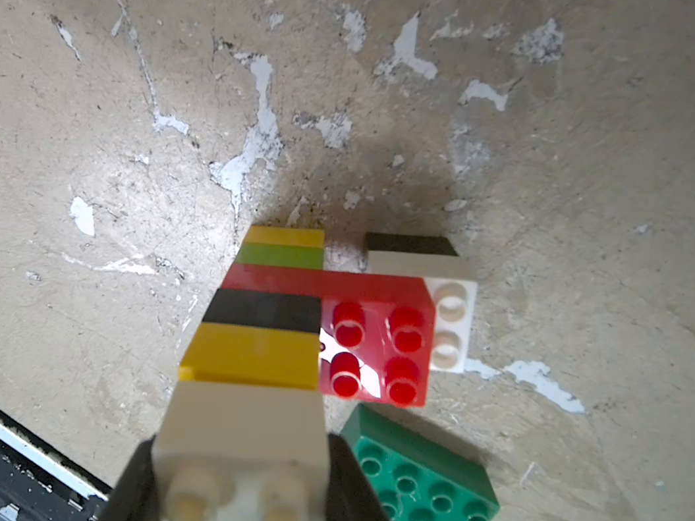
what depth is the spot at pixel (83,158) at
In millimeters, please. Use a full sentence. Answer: In this image, the depth of the spot at pixel (83,158) is roughly 170 mm.
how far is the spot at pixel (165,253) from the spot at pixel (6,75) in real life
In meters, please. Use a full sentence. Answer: In the real scene, the spot at pixel (6,75) and the spot at pixel (165,253) are separated by 0.100 m, point to point.
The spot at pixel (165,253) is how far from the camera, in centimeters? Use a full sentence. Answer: From where the picture was taken, the spot at pixel (165,253) is about 18.9 cm away.
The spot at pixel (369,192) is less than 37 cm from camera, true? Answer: yes
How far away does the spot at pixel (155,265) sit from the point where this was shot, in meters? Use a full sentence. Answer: Measured from the camera, the spot at pixel (155,265) is 0.190 m away.
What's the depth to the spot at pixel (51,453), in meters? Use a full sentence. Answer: The camera sees the spot at pixel (51,453) at a depth of 0.229 m.
